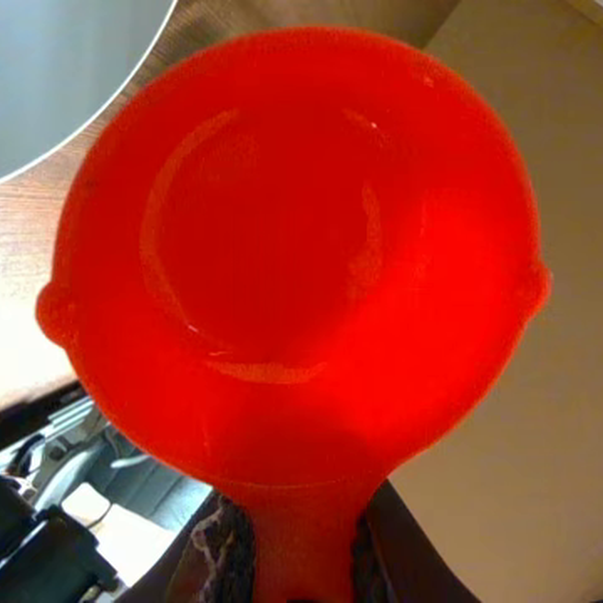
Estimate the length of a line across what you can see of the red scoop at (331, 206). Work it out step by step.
Actual size ≈ 7.1 cm
Opposite edges: (164, 460), (429, 59)
Apparent size = √((429 − 164)² + (460 − 59)²) = 481 px
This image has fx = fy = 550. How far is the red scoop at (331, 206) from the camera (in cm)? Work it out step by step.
Depth = focal length × actual size / apparent size = 550 × 7.1 / 481 = 8.1 cm
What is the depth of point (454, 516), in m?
0.93
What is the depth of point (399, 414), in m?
0.09
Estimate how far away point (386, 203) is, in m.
0.09
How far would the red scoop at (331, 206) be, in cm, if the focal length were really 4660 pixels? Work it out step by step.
Depth = focal length × actual size / apparent size = 4660 × 7.1 / 481 = 68.8 cm
